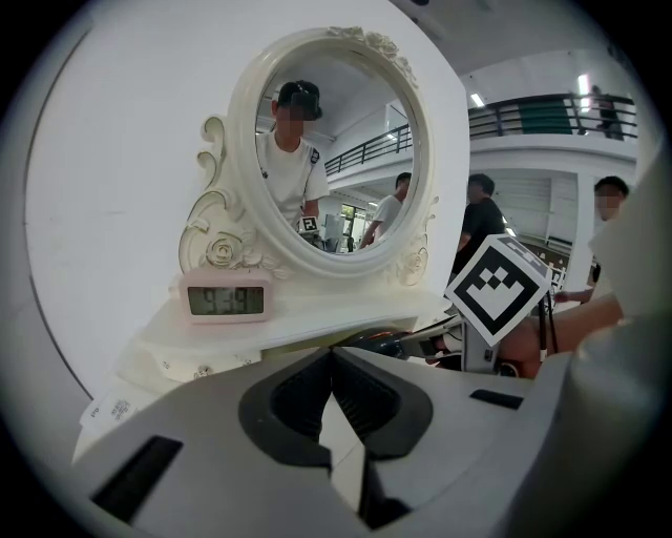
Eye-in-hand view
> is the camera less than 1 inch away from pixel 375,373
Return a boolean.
False
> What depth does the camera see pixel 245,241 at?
10.1 inches.
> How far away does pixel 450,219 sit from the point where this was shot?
21.8 inches.
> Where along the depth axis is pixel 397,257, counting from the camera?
17.5 inches.
